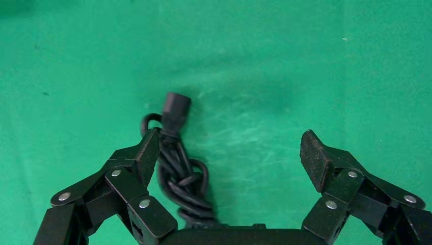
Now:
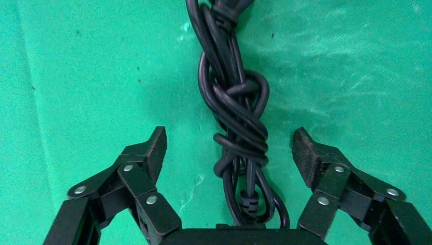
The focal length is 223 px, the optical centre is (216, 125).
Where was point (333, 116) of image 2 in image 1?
[257, 180]
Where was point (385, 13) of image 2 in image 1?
[271, 113]
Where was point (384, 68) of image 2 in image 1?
[281, 145]
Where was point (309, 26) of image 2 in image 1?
[227, 126]
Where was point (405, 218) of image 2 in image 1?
on the gripper
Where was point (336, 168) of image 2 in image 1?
on the gripper
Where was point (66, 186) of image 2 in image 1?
out of view
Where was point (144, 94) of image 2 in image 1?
hidden
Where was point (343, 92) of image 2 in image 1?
[260, 163]
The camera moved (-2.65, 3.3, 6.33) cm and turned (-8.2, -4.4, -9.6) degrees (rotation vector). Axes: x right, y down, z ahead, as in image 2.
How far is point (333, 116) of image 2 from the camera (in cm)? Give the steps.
In image 1: (257, 180)
Lens distortion: small
Corrected for the turn = (257, 180) rotated by (8.2, 4.4, 9.6) degrees = (267, 155)
Disparity in x = 267 - 333 = -66 px
Pixels from centre = 267 - 216 = 51 px
Depth = (focal length * move right - pixels from centre * move ahead) / disparity = (223 * (-2.65) - 51 * 6.33) / (-66) = (-590.95 - 322.83) / (-66) = -913.78 / (-66) = 13.8 cm
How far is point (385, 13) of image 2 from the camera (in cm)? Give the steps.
In image 1: (271, 113)
Lens distortion: small
Corrected for the turn = (271, 113) rotated by (8.2, 4.4, 9.6) degrees = (295, 91)
Disparity in x = 295 - 385 = -90 px
Pixels from centre = 295 - 216 = 79 px
Depth = (focal length * move right - pixels from centre * move ahead) / disparity = (223 * (-2.65) - 79 * 6.33) / (-90) = (-590.95 - 500.07) / (-90) = -1091.02 / (-90) = 12.1 cm
